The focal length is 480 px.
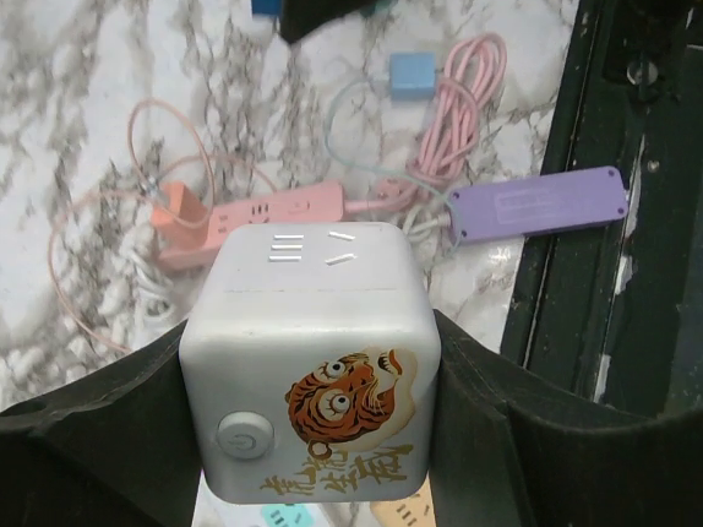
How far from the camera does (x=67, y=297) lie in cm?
46.1

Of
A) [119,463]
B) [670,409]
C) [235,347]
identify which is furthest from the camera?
[670,409]

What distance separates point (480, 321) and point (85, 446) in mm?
416

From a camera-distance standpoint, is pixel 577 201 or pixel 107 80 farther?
pixel 107 80

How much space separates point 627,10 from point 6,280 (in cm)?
69.0

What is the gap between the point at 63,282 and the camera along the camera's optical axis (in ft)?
1.519

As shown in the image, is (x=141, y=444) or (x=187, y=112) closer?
(x=141, y=444)

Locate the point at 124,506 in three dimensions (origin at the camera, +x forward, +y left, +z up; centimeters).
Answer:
(7.9, 3.8, -4.1)

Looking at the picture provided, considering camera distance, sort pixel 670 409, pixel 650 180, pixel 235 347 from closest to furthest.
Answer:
1. pixel 235 347
2. pixel 670 409
3. pixel 650 180

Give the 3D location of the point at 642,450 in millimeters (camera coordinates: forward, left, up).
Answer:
(45, -27, -18)

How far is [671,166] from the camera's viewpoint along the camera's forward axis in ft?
1.545

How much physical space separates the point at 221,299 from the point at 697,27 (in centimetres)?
60.6

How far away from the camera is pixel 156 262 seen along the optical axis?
422mm

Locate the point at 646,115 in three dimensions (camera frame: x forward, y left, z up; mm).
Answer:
(480, -296, 148)

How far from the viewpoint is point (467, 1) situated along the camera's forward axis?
0.508m

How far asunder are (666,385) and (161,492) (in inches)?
18.69

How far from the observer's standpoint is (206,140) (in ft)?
1.594

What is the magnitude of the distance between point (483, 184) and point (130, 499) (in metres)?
0.411

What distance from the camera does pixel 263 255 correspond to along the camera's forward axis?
0.412 feet

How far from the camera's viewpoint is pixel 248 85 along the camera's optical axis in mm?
495

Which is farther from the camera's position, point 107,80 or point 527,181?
point 107,80

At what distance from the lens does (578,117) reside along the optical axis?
48.4 centimetres

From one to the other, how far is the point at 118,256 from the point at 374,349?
0.435 m
